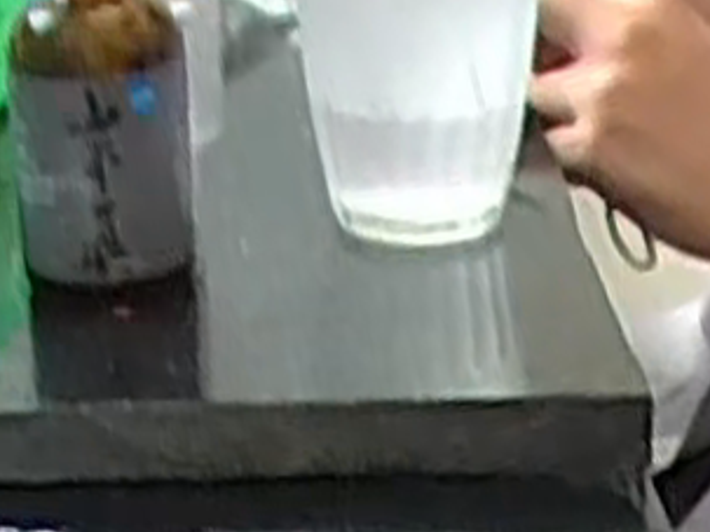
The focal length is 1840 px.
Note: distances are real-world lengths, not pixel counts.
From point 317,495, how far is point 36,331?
95mm

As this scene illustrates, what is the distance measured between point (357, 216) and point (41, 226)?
0.094 meters

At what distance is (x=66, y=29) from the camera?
16.86 inches

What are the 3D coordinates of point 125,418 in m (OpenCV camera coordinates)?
(-0.049, 0.032, 0.387)

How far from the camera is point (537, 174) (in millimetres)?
612

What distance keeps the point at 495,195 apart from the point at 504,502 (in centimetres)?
12.3

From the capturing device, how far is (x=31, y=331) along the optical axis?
44.4cm

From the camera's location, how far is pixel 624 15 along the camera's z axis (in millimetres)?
632

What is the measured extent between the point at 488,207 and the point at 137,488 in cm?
14.5

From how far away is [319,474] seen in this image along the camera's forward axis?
0.392m

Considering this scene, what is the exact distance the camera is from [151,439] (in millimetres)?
388

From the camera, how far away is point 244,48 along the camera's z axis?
0.974m

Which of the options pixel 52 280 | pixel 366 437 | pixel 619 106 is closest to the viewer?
pixel 366 437

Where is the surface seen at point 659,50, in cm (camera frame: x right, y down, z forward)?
(9.8, -6.9, 61.3)

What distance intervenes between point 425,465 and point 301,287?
8.5 centimetres

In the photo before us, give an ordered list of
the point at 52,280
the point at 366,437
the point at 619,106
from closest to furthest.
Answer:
the point at 366,437, the point at 52,280, the point at 619,106

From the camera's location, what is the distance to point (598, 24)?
2.116 ft

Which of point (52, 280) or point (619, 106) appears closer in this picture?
point (52, 280)

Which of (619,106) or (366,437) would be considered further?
(619,106)

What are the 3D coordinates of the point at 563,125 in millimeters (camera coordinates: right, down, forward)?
(67, -45, 611)

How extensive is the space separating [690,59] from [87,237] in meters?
0.261

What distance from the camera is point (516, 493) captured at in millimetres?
389
